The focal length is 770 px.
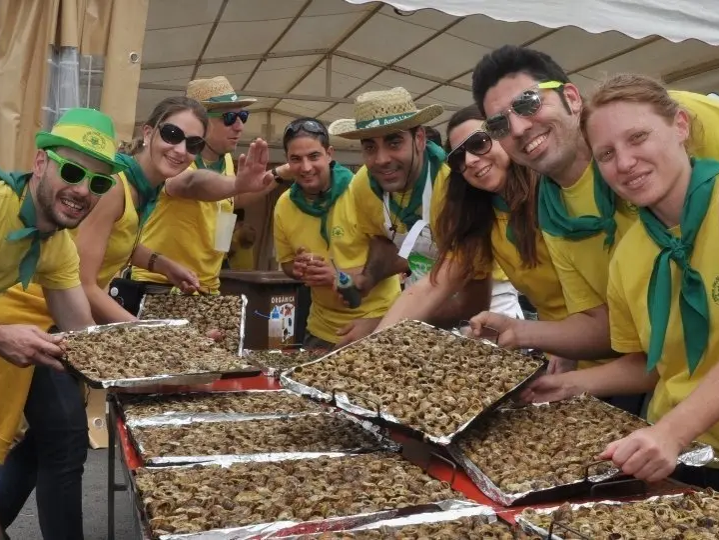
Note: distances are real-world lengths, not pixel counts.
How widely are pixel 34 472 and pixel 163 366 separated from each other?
1137mm

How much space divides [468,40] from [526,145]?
4.84 meters

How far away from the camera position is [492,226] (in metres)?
2.83

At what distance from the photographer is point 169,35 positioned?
6.80m

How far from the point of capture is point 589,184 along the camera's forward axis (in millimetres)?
2348

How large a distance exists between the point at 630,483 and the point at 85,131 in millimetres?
2066

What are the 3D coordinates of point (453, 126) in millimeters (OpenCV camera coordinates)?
(357, -541, 2892)

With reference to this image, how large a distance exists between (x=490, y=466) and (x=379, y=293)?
2365mm

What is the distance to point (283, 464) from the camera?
6.24 ft

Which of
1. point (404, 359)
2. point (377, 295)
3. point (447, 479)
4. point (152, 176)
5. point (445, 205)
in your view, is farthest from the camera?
point (377, 295)

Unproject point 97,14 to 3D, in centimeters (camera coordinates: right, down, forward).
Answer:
(-129, -125, 381)

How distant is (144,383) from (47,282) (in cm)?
82

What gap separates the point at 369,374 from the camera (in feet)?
7.09

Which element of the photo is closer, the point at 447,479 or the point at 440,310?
the point at 447,479

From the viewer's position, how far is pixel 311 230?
14.2 feet

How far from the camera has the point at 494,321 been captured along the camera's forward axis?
2.48 metres

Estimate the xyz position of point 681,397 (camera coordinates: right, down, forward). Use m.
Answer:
(0.77, 0.30, 1.82)

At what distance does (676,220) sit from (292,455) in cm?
112

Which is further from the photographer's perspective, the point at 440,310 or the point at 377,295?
the point at 377,295

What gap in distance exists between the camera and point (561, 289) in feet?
9.17

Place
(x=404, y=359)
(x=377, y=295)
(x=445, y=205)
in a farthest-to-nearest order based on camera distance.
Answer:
(x=377, y=295) > (x=445, y=205) > (x=404, y=359)

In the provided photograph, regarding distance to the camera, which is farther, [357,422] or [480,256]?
[480,256]

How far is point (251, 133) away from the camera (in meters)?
9.52
